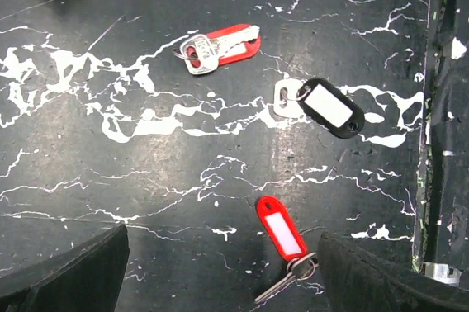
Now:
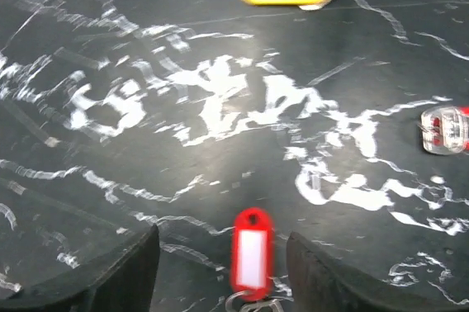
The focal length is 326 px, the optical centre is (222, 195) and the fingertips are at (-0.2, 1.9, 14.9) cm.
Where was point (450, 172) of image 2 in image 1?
[218, 86]
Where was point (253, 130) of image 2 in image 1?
[54, 99]
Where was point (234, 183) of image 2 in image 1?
[53, 145]
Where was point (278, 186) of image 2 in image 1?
[89, 137]
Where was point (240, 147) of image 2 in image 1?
[49, 115]
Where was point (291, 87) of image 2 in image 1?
[73, 57]
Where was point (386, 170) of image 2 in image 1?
[168, 99]
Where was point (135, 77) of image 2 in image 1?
out of view
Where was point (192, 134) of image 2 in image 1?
[6, 117]
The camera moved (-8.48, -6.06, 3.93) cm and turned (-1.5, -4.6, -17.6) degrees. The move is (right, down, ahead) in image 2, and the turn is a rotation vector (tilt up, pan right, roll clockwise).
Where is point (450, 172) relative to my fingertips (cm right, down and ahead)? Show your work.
In image 1: (218, 86)
Lens distortion: small
Without the rotation = (218, 86) rotated by (1.5, 4.6, 17.6) degrees = (279, 84)
Parallax in x = 279 − 450 = -171 px
Pixels from centre = 279 − 222 = 57 px
Depth = (focal length × move right − pixels from centre × move ahead) / parallax = (326 × (-8.48) − 57 × 3.93) / (-171) = (-2764.48 − 224.01) / (-171) = -2988.49 / (-171) = 17.5 cm
Right of the camera ≈ 12.5 cm
Down from the camera ≈ -1.2 cm
From the fingertips = (right, down, depth) − fingertips = (12.5, -1.2, 17.5) − (-0.2, 1.9, 14.9) = (12.7, -3.1, 2.6) cm
Would the fingertips close on that exact spot? no
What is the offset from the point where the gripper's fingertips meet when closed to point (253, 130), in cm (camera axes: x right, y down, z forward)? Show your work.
In image 1: (54, 99)
Lens distortion: small
Without the rotation = (54, 99) rotated by (1.5, 4.6, 17.6) degrees = (121, 52)
Parallax in x = 121 − 253 = -132 px
Pixels from centre = 121 − 222 = -101 px
Depth = (focal length × move right − pixels from centre × move ahead) / parallax = (326 × (-8.48) − (-101) × 3.93) / (-132) = (-2764.48 − (-396.93)) / (-132) = -2367.55 / (-132) = 17.9 cm
Right of the camera = (x − centre x) × depth / focal length = (253 − 222) × 17.9 / 326 = 1.7 cm
Down from the camera = (y − centre y) × depth / focal length = (130 − 195) × 17.9 / 326 = -3.6 cm
From the fingertips = (right, down, depth) − fingertips = (1.7, -3.6, 17.9) − (-0.2, 1.9, 14.9) = (1.9, -5.5, 3.0) cm
Would the fingertips close on that exact spot? no
